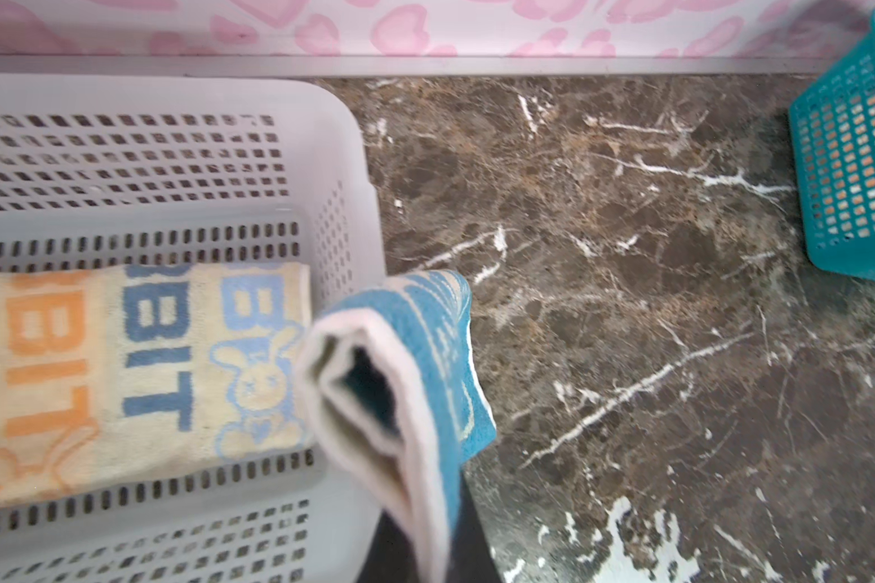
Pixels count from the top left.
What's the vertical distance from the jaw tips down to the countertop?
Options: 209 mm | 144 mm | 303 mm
209 mm
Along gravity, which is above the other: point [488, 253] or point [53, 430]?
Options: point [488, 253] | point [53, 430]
point [53, 430]
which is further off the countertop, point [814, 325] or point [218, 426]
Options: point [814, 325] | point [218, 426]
point [218, 426]
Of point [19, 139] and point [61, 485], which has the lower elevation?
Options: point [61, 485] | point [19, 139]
point [61, 485]
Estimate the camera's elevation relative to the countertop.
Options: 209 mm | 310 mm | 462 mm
310 mm
